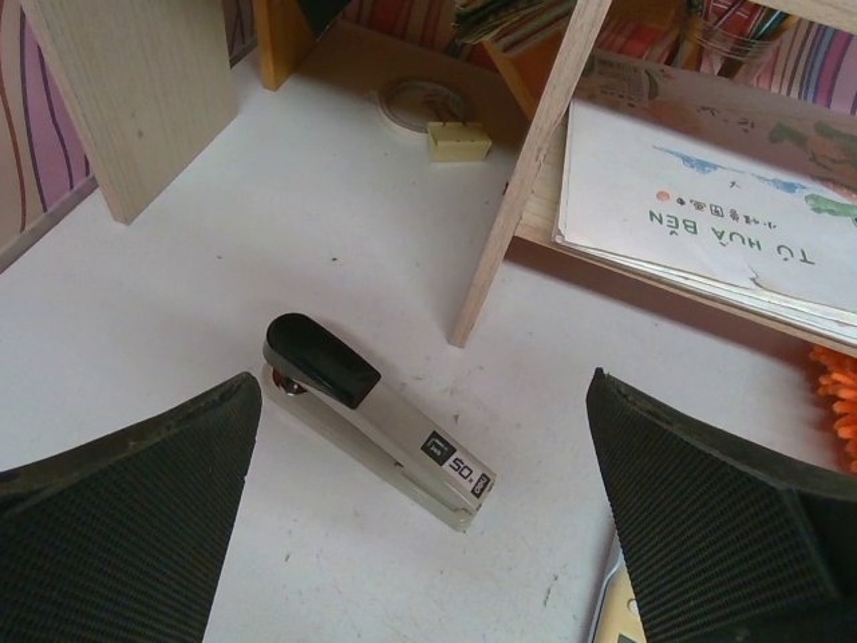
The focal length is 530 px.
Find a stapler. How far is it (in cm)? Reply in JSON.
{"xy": [316, 378], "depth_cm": 27.1}
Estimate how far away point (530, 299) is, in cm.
39.4
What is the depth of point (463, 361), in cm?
35.3
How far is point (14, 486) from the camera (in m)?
0.071
